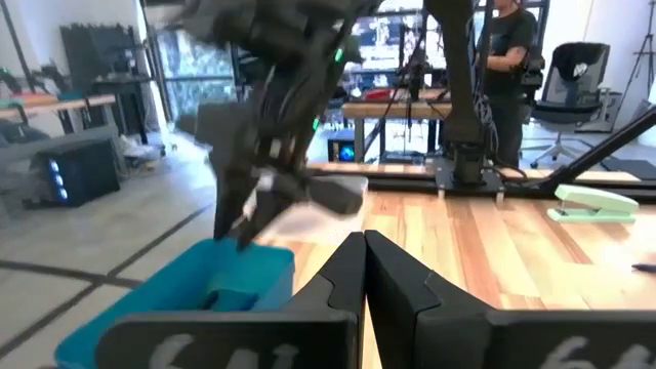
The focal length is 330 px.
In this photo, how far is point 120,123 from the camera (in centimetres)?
355.1

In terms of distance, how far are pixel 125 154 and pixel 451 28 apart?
367.4cm

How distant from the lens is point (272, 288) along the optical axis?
313 mm

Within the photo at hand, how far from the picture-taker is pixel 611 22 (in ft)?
11.091

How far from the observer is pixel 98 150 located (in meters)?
2.719

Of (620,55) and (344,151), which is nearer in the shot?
(344,151)

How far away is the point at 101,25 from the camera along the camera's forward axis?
3.633 metres

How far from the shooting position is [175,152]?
4.081 meters

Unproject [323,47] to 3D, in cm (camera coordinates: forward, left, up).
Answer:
(26.6, 0.7, 11.3)

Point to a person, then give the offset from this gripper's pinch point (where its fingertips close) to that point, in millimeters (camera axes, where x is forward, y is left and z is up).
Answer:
(508, 51), offset (1542, -880, 702)

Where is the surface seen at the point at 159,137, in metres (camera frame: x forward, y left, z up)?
(3.995, 2.082, 0.604)

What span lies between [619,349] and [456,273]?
0.418 metres

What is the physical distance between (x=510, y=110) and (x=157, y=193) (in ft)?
8.994

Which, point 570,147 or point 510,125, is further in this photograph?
point 570,147

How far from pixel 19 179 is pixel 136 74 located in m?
1.680

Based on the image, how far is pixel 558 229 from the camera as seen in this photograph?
0.518 m

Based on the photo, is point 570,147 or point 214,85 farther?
point 214,85

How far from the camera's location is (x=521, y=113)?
1.771 metres
